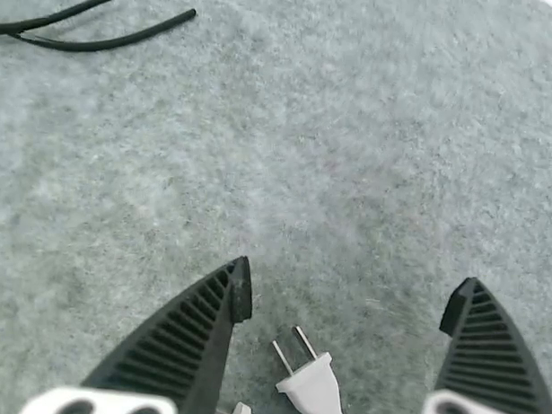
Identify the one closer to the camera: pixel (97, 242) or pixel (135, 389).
Pixel (135, 389).
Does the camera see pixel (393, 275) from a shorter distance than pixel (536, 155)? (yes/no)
Yes.
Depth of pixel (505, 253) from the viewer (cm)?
22.3 cm.
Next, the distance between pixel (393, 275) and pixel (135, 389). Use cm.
14.6 cm.
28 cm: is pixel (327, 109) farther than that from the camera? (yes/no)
No.
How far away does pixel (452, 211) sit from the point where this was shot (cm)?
22.3 cm.
